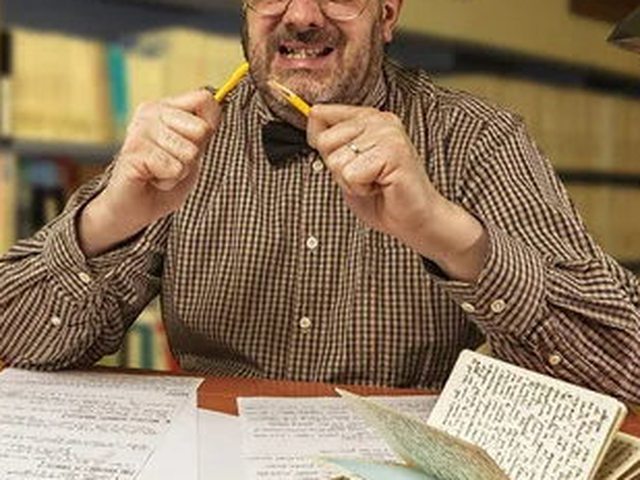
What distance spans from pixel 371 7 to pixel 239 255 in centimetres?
44

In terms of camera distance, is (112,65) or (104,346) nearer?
(104,346)

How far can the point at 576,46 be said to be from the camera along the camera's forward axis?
14.0 feet

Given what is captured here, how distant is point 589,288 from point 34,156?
4.73 ft

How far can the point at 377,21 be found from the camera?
4.91ft

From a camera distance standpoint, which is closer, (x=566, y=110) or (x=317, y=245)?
(x=317, y=245)

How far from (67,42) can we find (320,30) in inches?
37.3

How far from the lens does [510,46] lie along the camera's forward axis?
3880 mm

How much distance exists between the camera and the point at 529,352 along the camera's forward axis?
1.24 m

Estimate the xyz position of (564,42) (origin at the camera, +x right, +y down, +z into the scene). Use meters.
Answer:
(1.04, -0.85, 4.20)

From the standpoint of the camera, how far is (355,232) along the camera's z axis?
4.96 feet

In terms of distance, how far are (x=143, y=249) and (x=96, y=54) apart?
97 centimetres

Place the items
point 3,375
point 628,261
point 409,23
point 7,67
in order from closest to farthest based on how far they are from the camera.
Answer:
point 3,375, point 7,67, point 409,23, point 628,261

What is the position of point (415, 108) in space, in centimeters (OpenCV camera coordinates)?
(15, -22, 158)

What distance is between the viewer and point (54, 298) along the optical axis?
1297 mm

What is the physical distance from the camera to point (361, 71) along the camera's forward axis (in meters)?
1.50

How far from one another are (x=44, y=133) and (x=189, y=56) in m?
0.44

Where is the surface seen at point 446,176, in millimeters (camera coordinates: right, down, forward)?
(196, -99, 1513)

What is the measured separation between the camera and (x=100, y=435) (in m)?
0.96

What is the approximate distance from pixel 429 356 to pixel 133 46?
1.35 meters

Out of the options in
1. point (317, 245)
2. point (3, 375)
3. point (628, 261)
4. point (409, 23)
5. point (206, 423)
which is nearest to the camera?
point (206, 423)

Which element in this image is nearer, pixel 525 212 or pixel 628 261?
pixel 525 212

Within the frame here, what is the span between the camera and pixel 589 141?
3.81m
